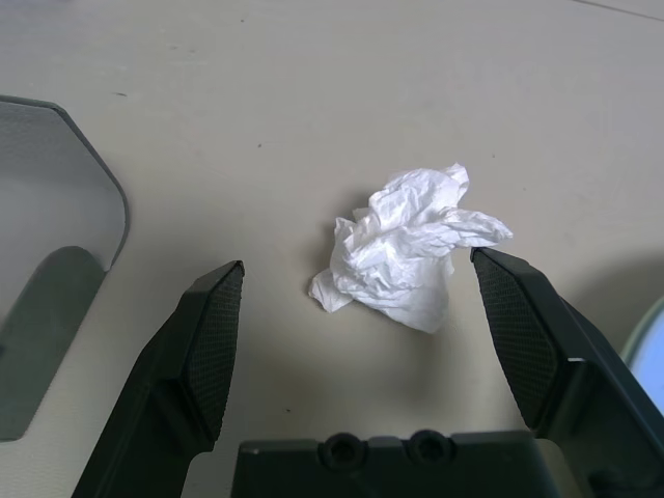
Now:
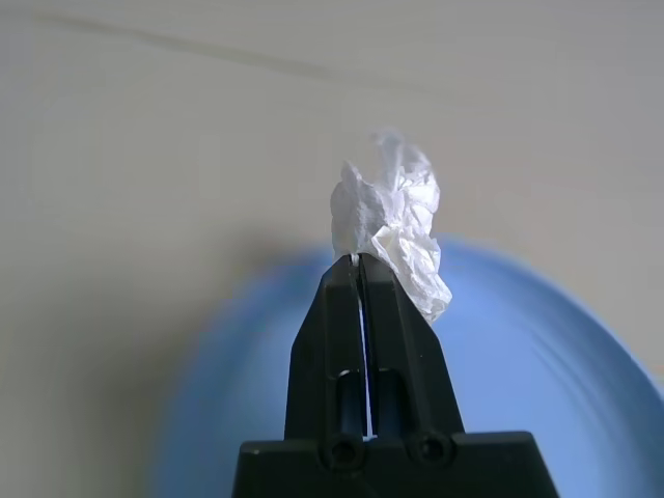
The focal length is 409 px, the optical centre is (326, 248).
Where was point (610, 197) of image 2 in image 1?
out of view
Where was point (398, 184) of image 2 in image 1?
moved
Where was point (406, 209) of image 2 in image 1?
moved
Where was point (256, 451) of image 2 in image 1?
on the gripper
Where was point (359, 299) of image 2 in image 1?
on the gripper
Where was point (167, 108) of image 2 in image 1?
[459, 40]
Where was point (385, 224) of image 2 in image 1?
moved
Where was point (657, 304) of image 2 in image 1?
out of view
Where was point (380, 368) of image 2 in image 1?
on the gripper
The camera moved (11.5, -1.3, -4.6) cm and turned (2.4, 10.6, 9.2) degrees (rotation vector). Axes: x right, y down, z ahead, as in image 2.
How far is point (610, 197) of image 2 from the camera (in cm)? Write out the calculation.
Match in image 1: out of view, so can't triangulate
Depth by eye ~ 26.0 cm
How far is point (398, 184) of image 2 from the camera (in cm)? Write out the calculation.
Match in image 1: it moved, so can't triangulate
Depth by eye ~ 12.8 cm
